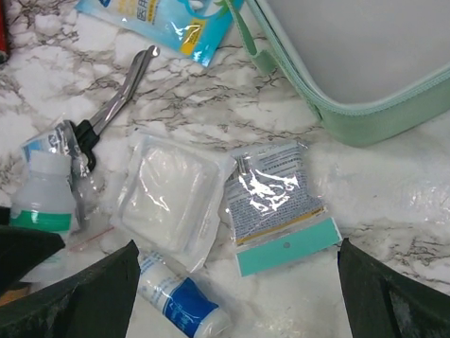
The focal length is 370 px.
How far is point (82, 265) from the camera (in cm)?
35.3
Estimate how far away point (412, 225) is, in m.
0.260
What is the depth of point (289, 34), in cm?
29.1
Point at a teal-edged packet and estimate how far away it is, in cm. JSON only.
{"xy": [281, 223], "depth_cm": 27.4}
